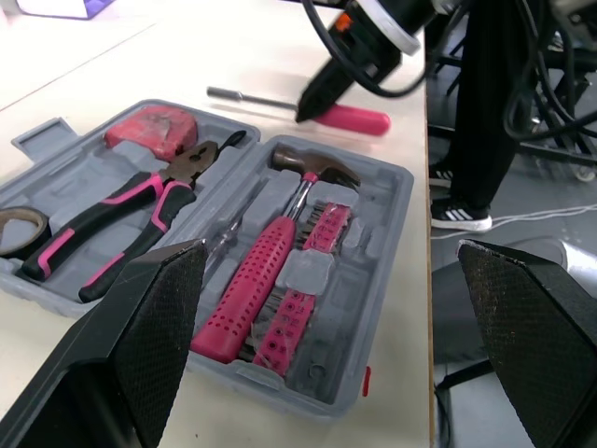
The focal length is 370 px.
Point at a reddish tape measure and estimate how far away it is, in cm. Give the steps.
Position in the image: (149, 132)
Opposite edges: (121, 122), (196, 139)
Span in the image = √((196 − 121)² + (139 − 122)²) = 77 px
Physical span ≈ 6.2 cm
Distance from the camera = focal length × physical span / span in the image = 370 × 6.2 / 77 = 29.8 cm
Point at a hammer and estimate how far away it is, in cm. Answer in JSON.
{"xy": [270, 270], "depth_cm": 21.2}
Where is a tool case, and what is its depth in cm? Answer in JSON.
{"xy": [378, 238], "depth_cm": 24.5}
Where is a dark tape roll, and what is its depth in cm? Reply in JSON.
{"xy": [19, 225], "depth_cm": 23.0}
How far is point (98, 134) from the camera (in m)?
0.293
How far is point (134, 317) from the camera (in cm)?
6.2
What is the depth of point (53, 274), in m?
0.205
